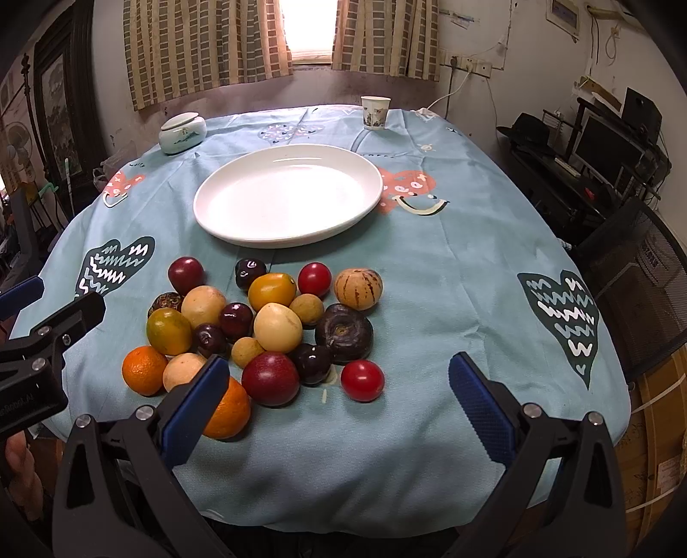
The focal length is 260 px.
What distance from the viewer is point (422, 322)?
0.732ft

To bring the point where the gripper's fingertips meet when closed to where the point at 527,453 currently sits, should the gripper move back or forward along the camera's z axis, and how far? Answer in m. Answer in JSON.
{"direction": "back", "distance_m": 0.084}

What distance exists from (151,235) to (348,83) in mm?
1124

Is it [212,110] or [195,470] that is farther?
[212,110]

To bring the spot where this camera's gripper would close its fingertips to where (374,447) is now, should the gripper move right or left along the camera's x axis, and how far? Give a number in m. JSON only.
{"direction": "right", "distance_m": 0.022}

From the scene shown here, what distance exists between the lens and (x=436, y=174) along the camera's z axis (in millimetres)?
397

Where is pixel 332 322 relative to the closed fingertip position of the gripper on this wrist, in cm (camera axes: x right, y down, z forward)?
(-0.7, -0.3, 7.6)

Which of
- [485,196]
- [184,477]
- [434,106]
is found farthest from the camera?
[434,106]

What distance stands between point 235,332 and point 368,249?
0.163 meters

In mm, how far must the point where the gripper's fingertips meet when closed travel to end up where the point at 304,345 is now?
67

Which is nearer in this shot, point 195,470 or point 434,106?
point 195,470

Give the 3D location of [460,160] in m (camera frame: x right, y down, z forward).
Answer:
(0.228, -0.227, 0.426)

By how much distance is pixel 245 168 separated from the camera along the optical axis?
0.381 m

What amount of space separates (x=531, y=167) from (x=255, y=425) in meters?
1.268

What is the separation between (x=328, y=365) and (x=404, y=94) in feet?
4.221

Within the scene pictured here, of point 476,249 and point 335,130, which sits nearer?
point 476,249

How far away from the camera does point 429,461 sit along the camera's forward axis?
0.461ft

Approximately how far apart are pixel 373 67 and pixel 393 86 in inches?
8.04

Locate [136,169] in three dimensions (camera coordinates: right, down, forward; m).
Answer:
(-0.507, -0.277, 0.469)

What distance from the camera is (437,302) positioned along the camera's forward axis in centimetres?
23.6

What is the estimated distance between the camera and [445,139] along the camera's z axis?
1.658 feet

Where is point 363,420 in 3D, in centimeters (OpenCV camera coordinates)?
(1.6, 9.8, 16.6)

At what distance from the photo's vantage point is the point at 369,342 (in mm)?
196

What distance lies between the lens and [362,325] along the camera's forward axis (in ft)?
0.665

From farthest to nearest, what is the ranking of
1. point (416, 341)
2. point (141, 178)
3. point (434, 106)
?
point (434, 106) > point (141, 178) > point (416, 341)

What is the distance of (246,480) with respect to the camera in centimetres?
13.0
